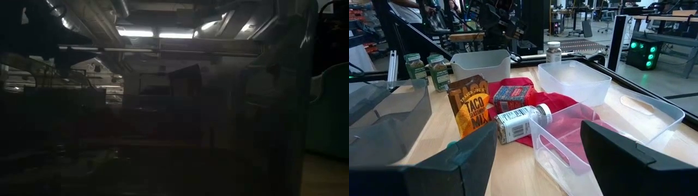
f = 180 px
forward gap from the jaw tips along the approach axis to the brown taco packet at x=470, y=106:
7 inches
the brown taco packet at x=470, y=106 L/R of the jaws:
left
